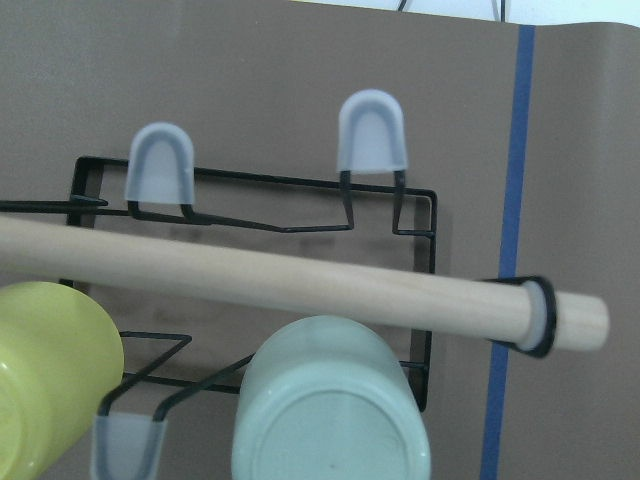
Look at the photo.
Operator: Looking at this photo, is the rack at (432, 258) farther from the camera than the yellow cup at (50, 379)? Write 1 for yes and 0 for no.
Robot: 1
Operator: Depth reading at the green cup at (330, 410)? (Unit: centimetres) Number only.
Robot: 13.1
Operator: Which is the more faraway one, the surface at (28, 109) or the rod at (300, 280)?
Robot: surface at (28, 109)
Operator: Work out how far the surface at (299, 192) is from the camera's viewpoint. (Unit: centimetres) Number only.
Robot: 29.9
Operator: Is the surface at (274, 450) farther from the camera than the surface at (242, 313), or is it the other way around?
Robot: surface at (242, 313)
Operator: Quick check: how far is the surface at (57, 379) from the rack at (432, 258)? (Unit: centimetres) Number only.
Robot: 20.9
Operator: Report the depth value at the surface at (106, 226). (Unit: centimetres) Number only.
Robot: 30.1
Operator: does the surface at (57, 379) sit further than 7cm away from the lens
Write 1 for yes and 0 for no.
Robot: 1
